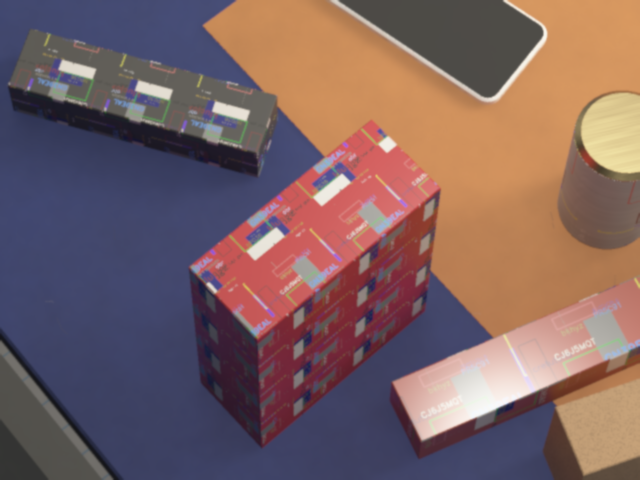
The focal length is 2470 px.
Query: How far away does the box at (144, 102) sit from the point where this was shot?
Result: 5.6 ft
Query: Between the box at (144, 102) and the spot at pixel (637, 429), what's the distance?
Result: 1.4 ft
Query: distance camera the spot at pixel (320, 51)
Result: 5.8 ft
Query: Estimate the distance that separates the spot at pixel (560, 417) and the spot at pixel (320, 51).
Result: 1.2 ft
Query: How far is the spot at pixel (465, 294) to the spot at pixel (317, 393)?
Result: 0.4 ft
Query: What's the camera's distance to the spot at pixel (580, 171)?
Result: 5.3 ft
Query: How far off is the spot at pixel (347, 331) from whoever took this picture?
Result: 5.2 ft
